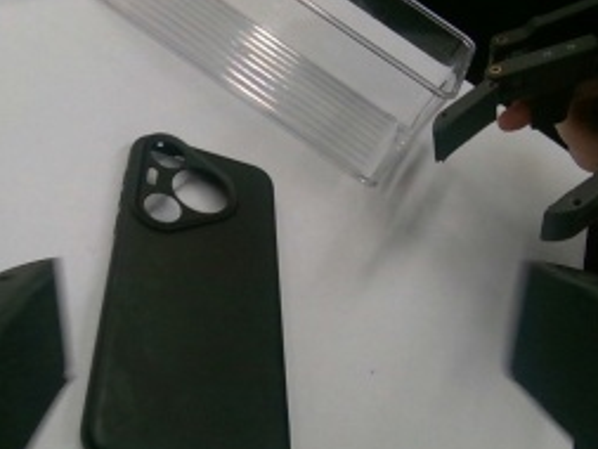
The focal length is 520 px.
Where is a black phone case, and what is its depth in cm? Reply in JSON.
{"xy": [187, 414], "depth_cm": 18.6}
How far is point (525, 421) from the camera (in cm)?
26.3
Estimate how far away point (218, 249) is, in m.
0.234
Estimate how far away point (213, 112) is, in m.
0.307
